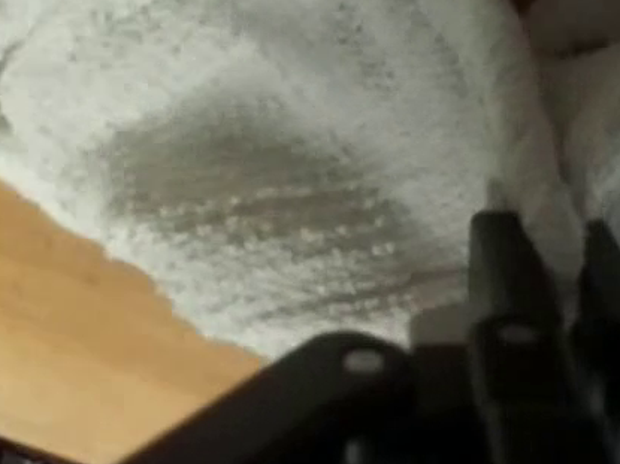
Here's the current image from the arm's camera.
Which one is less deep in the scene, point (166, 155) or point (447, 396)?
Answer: point (447, 396)
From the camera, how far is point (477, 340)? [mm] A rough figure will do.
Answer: 127
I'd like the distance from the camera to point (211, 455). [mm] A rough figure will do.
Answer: 106
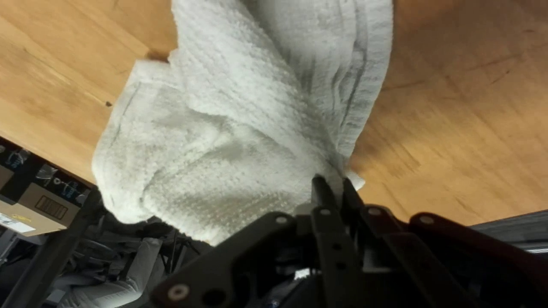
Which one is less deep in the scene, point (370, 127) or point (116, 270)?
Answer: point (370, 127)
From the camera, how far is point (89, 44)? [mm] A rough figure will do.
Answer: 204
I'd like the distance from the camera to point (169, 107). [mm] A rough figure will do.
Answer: 201
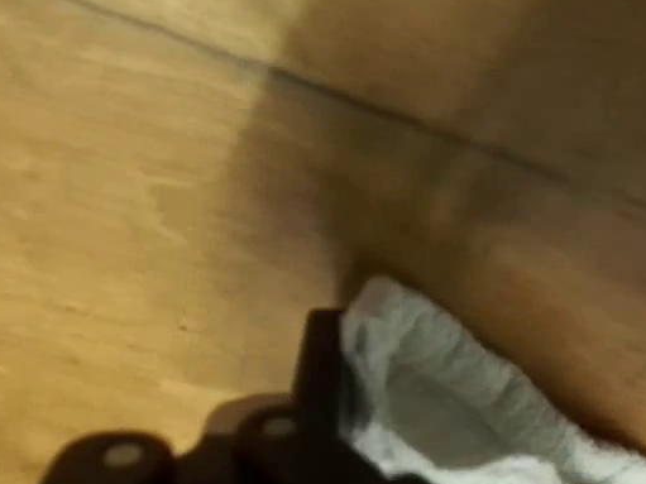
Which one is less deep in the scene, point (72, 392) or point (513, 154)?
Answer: point (513, 154)
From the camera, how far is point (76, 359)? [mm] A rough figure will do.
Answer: 188
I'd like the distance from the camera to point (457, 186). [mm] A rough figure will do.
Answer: 148
